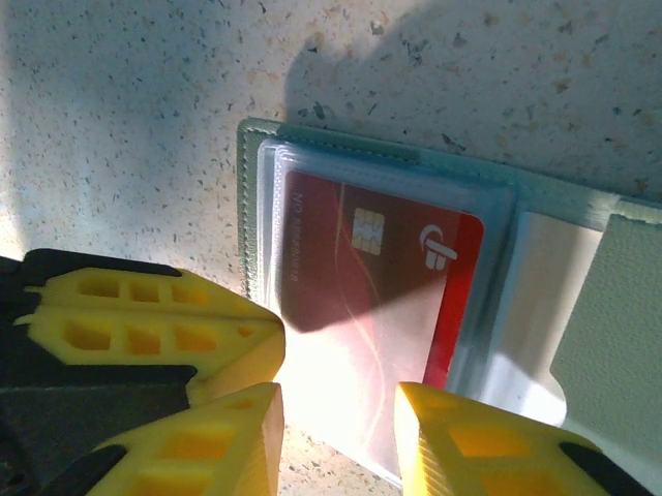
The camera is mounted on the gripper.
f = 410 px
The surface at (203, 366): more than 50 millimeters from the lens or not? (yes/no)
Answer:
yes
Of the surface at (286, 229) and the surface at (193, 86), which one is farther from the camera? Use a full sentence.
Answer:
Seen from the camera, of the surface at (193, 86) and the surface at (286, 229) the further one is the surface at (193, 86).
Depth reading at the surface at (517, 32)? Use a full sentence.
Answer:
From where the picture was taken, the surface at (517, 32) is about 82 millimeters away.
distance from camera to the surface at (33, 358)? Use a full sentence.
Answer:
Seen from the camera, the surface at (33, 358) lies at a depth of 79 millimeters.
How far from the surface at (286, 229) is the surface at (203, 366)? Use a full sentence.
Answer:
The surface at (286, 229) lies at a distance from the surface at (203, 366) of about 44 millimeters.
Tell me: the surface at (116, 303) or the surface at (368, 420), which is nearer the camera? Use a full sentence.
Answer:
Depth-wise, of the surface at (116, 303) and the surface at (368, 420), the nearer is the surface at (116, 303).
